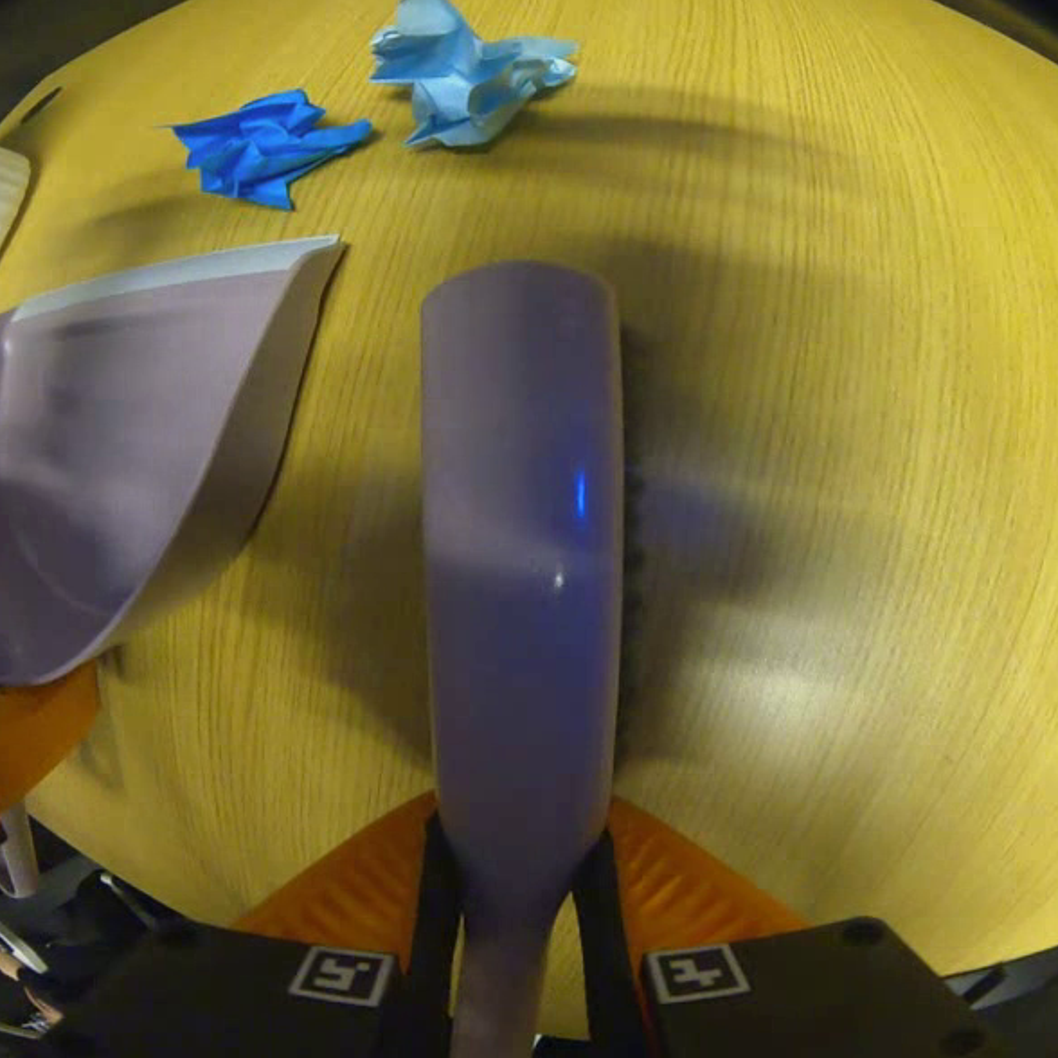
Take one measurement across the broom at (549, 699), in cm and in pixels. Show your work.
True size ≈ 3.3 cm
Endpoints: (434, 699), (616, 699)
Apparent size = 616 - 434 = 182 px
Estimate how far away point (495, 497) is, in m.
0.091
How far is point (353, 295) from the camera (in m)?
0.137
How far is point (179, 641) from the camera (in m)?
0.171
